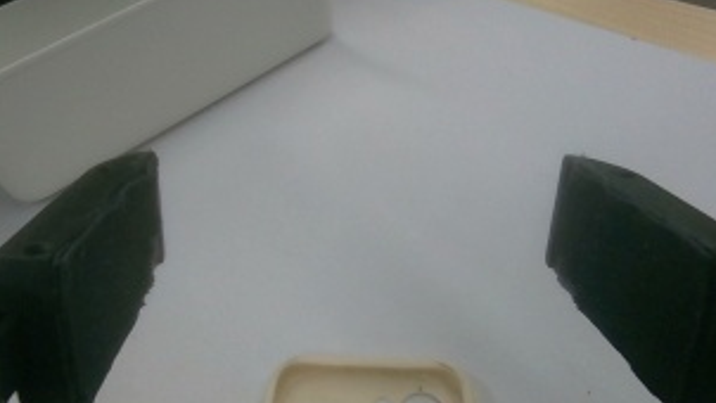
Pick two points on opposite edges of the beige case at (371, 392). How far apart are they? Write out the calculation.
Physical size ≈ 8.2 cm
Opposite edges: (269, 392), (472, 392)
Size in pixels = 472 − 269 = 203 px
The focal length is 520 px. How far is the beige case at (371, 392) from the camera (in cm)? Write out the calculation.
Depth = focal length × physical size / size in pixels = 520 × 8.2 / 203 = 21.0 cm
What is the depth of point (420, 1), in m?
0.436
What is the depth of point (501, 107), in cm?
32.2
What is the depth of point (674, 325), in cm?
6.9
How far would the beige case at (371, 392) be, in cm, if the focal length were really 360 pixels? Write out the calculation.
Depth = focal length × physical size / size in pixels = 360 × 8.2 / 203 = 14.5 cm
